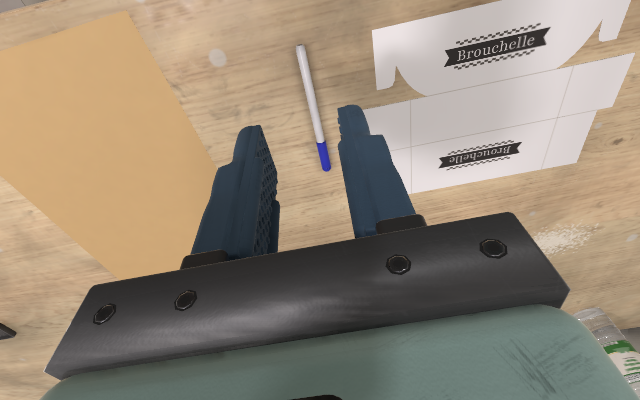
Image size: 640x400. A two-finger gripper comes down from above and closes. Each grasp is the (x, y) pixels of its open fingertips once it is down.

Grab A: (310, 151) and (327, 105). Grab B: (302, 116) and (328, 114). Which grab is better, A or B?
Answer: B

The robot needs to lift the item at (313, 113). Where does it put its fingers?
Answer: [[299, 116], [330, 109]]

